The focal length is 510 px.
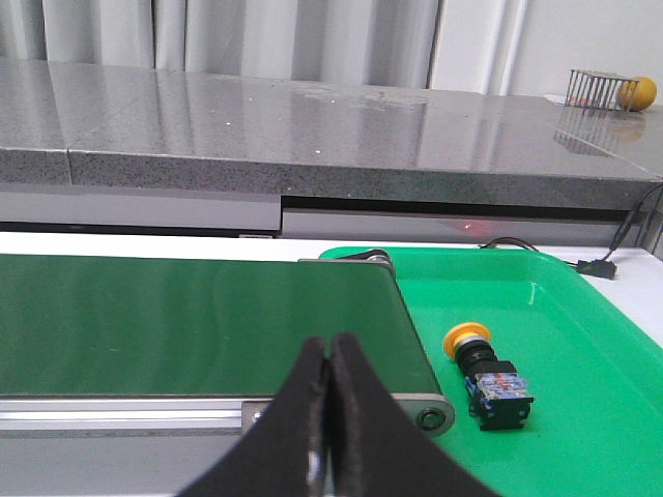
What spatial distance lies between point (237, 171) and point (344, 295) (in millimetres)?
248

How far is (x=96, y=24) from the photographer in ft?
3.42

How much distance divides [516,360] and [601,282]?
0.693 feet

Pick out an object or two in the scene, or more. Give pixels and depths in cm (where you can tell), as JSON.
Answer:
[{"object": "cable", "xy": [625, 234]}, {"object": "button", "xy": [486, 374], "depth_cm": 35.3}, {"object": "green tray", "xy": [580, 343], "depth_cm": 45.0}, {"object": "green conveyor belt", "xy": [198, 322], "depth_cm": 32.0}, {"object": "yellow ball", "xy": [642, 94], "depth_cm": 106.7}]

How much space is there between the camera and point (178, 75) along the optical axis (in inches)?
40.05

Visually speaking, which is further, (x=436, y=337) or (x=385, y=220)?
(x=385, y=220)

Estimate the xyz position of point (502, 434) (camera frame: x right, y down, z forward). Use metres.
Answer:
(0.117, 0.132, 0.344)

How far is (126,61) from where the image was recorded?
3.450 ft

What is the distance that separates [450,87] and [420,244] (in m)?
0.68

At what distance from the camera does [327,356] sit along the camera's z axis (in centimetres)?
10.1

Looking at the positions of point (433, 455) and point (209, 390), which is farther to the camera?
point (209, 390)

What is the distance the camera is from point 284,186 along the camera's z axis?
0.57 meters

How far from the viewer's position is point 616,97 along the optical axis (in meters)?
1.08

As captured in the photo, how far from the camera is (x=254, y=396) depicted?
0.876 ft

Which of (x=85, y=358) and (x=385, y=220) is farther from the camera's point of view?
(x=385, y=220)

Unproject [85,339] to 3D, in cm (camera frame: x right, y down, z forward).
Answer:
(-14.0, 5.9, 29.6)

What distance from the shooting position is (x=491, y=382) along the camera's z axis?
0.35m

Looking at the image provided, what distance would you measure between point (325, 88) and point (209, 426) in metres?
0.87
